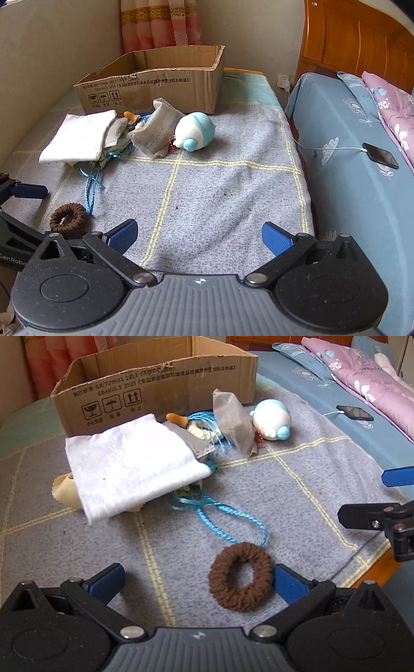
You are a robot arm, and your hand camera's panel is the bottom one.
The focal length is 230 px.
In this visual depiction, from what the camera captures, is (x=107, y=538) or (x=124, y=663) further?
(x=107, y=538)

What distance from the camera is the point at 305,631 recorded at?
0.06 meters

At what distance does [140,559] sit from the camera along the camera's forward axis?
155mm

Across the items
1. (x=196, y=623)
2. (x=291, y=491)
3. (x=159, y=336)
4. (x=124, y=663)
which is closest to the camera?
(x=124, y=663)

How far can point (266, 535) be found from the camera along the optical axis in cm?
15.7

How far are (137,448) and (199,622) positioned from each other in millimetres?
147

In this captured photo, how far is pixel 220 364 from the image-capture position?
0.764 feet

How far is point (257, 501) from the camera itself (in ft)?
0.64

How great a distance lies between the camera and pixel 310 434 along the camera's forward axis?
0.27 m

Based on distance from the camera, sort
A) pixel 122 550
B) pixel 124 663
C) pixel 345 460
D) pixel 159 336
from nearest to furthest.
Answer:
pixel 124 663 < pixel 122 550 < pixel 345 460 < pixel 159 336

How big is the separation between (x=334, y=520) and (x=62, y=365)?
838 mm

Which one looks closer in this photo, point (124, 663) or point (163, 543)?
point (124, 663)

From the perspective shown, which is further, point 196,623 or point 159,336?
point 159,336

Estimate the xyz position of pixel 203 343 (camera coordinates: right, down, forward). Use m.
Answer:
(-0.004, -0.316, 0.363)

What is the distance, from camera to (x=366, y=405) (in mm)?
669

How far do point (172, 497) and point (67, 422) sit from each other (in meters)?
0.15

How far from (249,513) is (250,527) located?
0.54 inches

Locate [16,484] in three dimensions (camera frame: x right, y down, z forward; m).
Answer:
(-0.228, -0.026, 0.200)

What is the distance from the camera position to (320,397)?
65.4 centimetres

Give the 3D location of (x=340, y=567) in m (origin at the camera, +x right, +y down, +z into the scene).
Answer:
(0.105, 0.048, 0.149)

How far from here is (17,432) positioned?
0.28 metres

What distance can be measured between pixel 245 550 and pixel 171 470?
0.08 m

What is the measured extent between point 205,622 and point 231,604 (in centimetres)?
2.2
